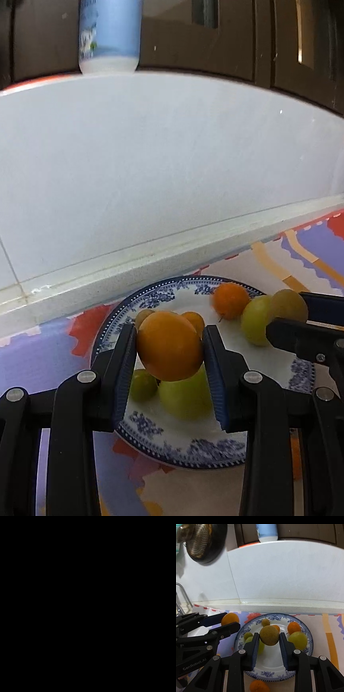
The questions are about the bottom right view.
> Is the brownish-yellow round fruit at (x=269, y=637) small enough across to fit a 5 cm opening? (Y/N)
Y
> Of the brownish-yellow round fruit at (x=269, y=637) and the plate at (x=309, y=634), which has the smaller depth?
the brownish-yellow round fruit
